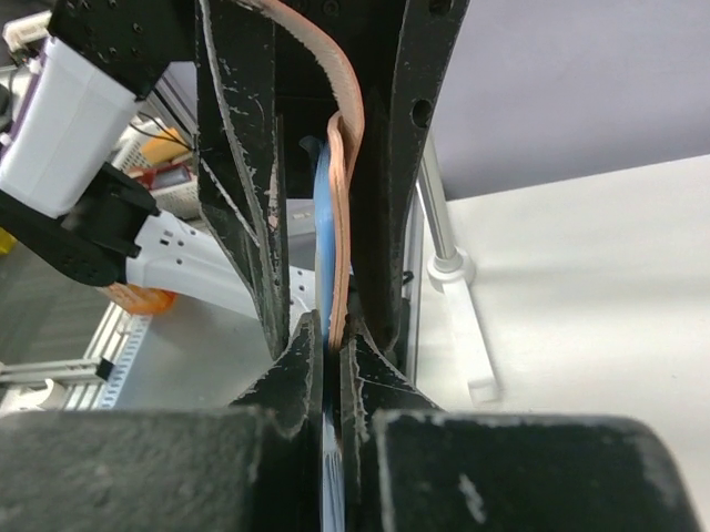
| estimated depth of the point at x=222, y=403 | 636 millimeters |
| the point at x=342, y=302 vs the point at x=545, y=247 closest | The point at x=342, y=302 |
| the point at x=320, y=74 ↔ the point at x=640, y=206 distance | 554 millimeters |
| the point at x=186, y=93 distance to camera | 663 millimeters |
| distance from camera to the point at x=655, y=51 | 546 millimeters |
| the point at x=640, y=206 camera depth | 589 millimeters |
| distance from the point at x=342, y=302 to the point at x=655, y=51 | 600 millimeters |
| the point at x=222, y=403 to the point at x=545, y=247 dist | 464 millimeters |
